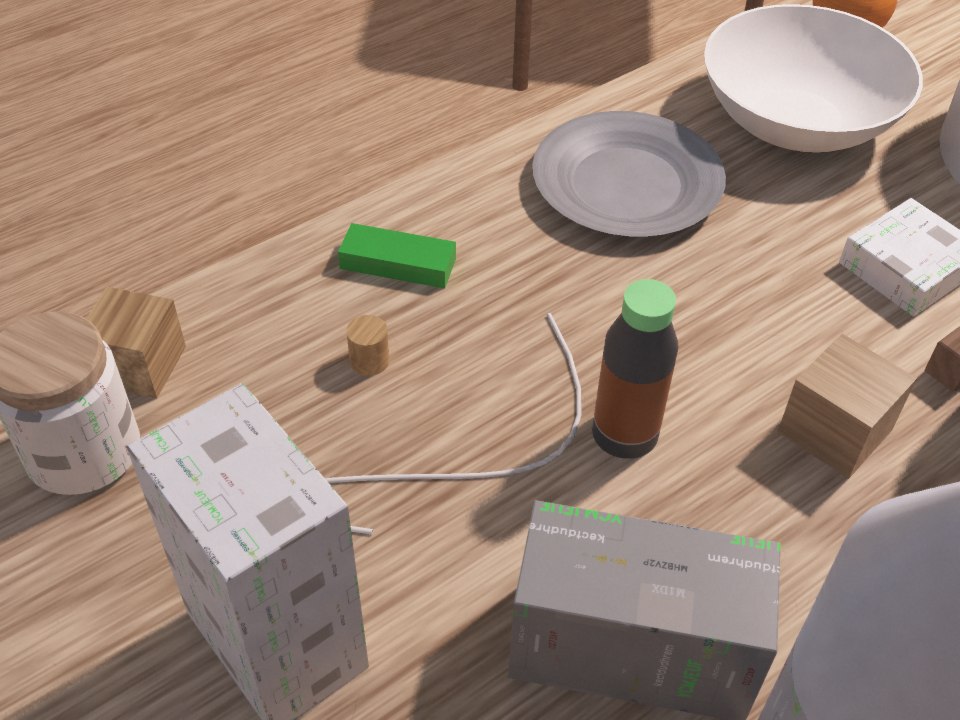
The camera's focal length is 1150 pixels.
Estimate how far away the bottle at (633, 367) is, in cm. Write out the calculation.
Actual size ≈ 4.2 cm
Endpoints: (602, 363), (672, 374)
Size in the image = √((672 − 602)² + (374 − 363)²) = 71 px
Distance from the camera = focal length × actual size / size in the image = 1150 × 4.2 / 71 = 68.0 cm
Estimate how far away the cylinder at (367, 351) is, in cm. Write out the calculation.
Actual size ≈ 4.1 cm
Endpoints: (365, 315), (369, 375)
Size in the image = √((369 − 365)² + (375 − 315)²) = 60 px
Distance from the camera = focal length × actual size / size in the image = 1150 × 4.1 / 60 = 78.6 cm
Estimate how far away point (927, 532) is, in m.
0.393
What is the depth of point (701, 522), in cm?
71.4
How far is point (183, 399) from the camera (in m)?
0.772
